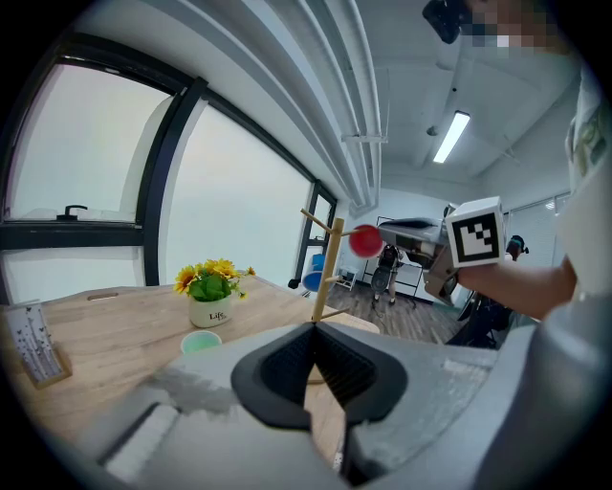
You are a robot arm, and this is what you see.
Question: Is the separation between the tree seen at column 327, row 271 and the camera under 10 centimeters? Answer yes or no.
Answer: no

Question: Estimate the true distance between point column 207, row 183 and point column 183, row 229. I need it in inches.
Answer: 13.1 inches

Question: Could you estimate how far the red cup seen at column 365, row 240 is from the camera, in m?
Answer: 0.273 meters

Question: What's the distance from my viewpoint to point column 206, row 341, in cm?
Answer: 21.5 centimeters

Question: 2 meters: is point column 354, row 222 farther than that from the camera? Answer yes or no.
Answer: yes

